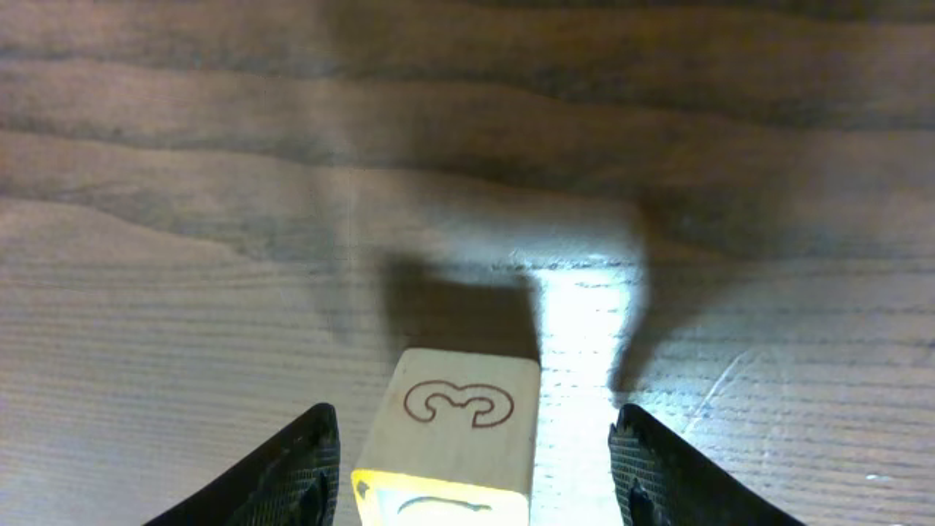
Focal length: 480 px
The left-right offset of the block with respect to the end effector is 3 millimetres left.
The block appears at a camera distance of 77 millimetres.
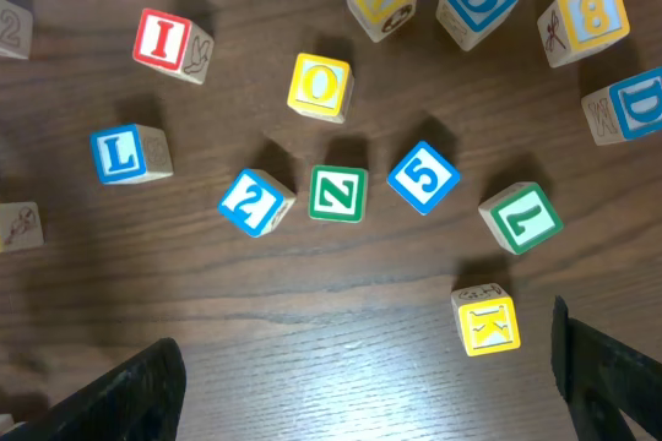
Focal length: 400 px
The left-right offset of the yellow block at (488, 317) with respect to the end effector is 72 millimetres right.
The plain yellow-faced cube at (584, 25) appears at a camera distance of 205 millimetres.
